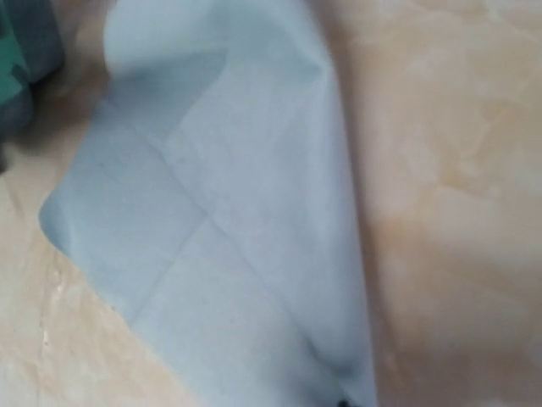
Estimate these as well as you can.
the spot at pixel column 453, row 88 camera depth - 100 mm
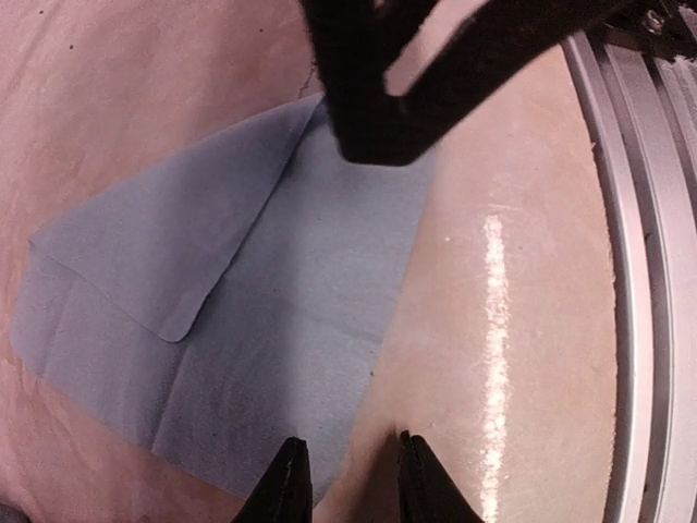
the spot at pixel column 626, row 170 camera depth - 110 mm
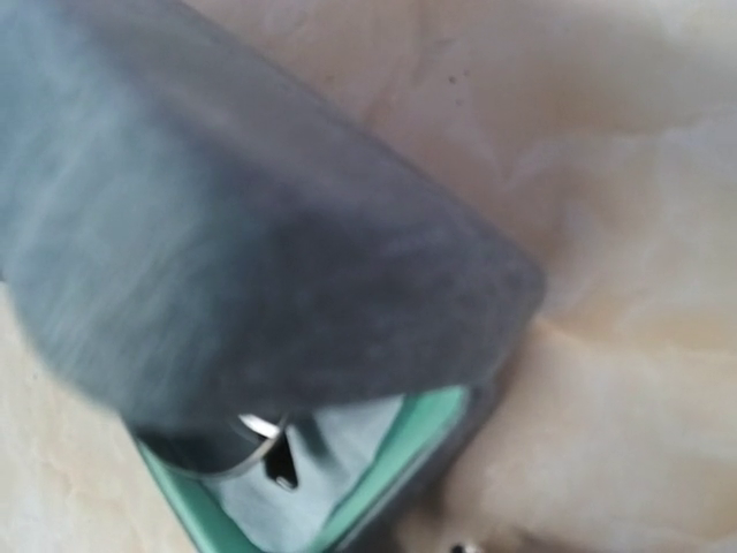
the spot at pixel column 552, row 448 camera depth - 92 mm
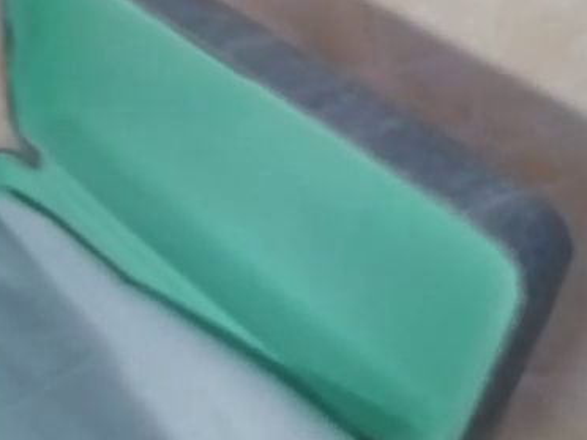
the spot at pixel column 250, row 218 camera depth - 170 mm
